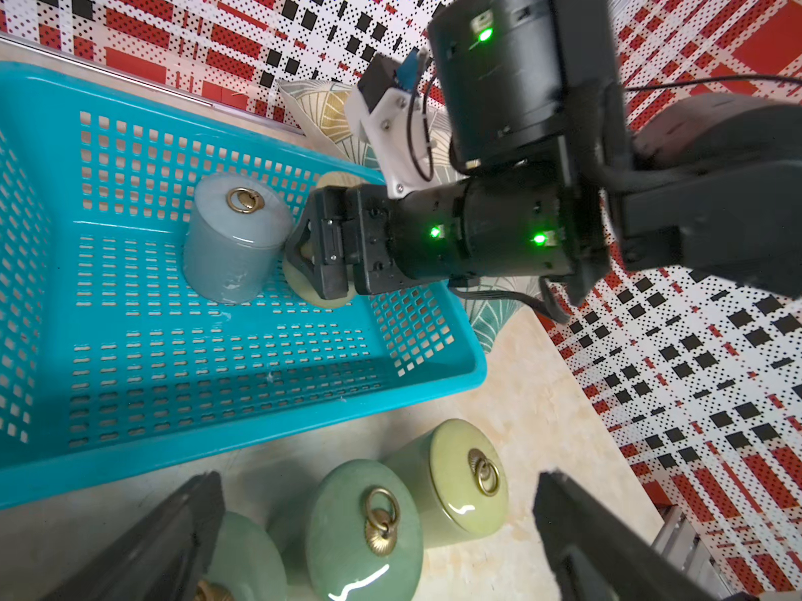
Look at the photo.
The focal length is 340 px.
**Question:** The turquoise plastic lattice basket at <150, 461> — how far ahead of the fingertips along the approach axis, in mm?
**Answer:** 39 mm

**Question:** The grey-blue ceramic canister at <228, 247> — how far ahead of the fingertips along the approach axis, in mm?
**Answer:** 196 mm

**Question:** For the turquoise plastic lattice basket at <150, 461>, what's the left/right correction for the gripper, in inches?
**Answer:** left by 4 in

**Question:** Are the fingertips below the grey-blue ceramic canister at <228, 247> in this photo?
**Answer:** yes

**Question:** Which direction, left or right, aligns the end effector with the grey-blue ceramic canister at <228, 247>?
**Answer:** left

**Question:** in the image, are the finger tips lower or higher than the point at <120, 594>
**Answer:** higher

